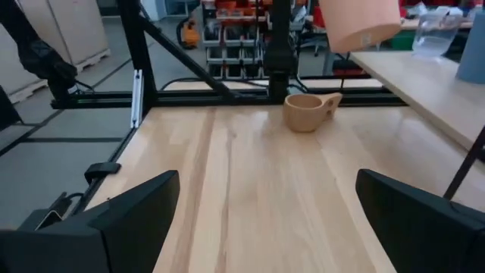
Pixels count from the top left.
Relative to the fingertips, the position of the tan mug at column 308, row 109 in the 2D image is higher.
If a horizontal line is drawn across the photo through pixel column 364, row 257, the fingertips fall above it.
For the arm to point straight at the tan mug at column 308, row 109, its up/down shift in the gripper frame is 0.073 metres down.
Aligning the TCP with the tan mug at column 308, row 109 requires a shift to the right.
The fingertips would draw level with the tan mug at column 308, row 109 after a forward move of 0.423 metres.
